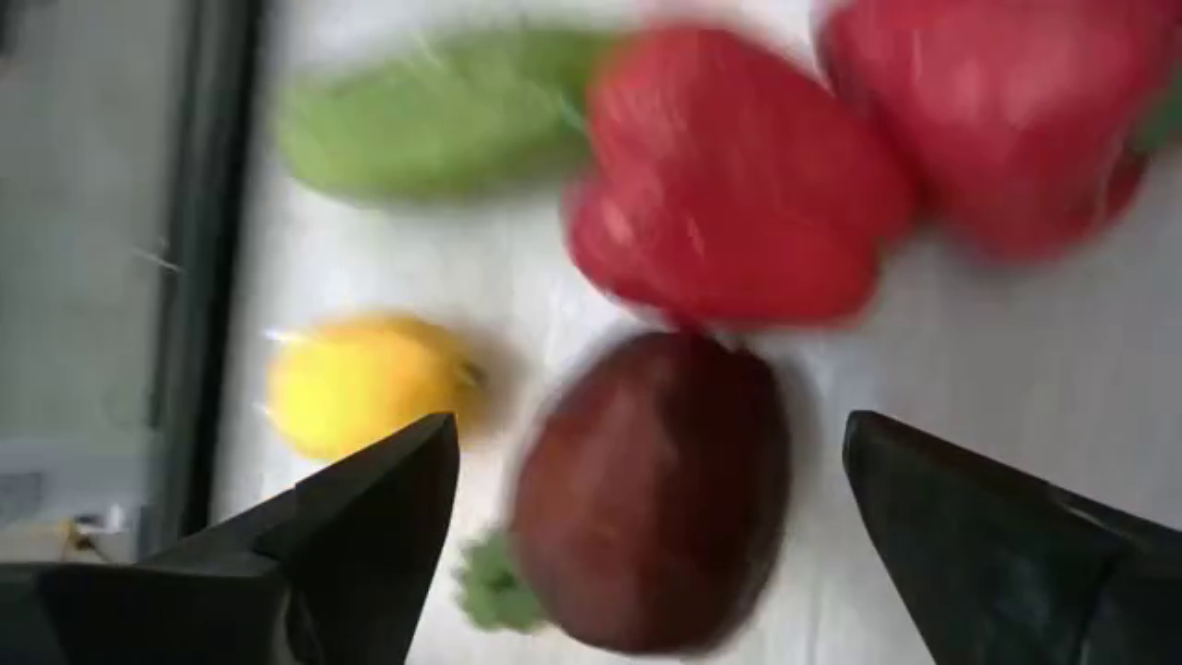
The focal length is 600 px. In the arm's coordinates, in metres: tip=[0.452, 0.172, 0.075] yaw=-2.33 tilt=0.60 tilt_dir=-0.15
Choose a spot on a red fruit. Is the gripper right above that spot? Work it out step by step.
Red fruit: at (745, 205)
Where the gripper would land: (670, 441)
Error right in the image ≈ 0.017 m
Error up in the image ≈ 0.048 m
Image right, in the arm's axes = (cos(yaw), sin(yaw)) = (cos(-2.33), sin(-2.33)) = (-0.688, -0.725)
Image up, in the arm's axes = (-sin(yaw), cos(yaw)) = (0.725, -0.688)
Move = error right × image right + error up × image up = 0.017 × (-0.688, -0.725) + 0.048 × (0.725, -0.688) = (0.023, -0.045) m
Target = tip + move = (0.452, 0.172) + (0.023, -0.045) = (0.475, 0.127) m
Length of the move = √(0.023² + (-0.045)²) = 0.051 m
Lined up (within 0.02 m)? 0.051 ≥ 0.02, so no
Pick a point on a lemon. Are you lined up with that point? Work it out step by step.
Lemon: at (375, 372)
Where the gripper would land: (670, 441)
Error right in the image ≈ -0.089 m
Error up in the image ≈ 0.019 m
Image right, in the arm's axes = (cos(yaw), sin(yaw)) = (cos(-2.33), sin(-2.33)) = (-0.688, -0.725)
Image up, in the arm's axes = (-sin(yaw), cos(yaw)) = (0.725, -0.688)
Move = error right × image right + error up × image up = -0.089 × (-0.688, -0.725) + 0.019 × (0.725, -0.688) = (0.075, 0.051) m
Target = tip + move = (0.452, 0.172) + (0.075, 0.051) = (0.527, 0.223) m
Length of the move = √(0.075² + 0.051²) = 0.091 m
Lined up (within 0.02 m)? 0.091 ≥ 0.02, so no
